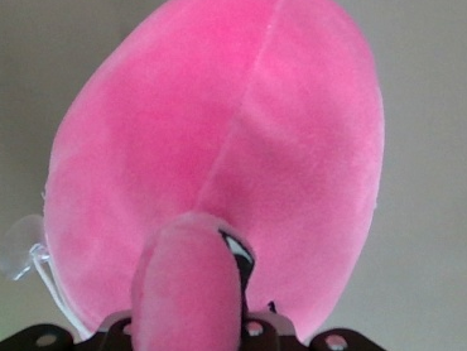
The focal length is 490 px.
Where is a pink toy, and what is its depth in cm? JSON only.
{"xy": [230, 118], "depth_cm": 17.4}
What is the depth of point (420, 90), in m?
0.515
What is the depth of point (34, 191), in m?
0.579
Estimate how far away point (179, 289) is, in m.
0.108
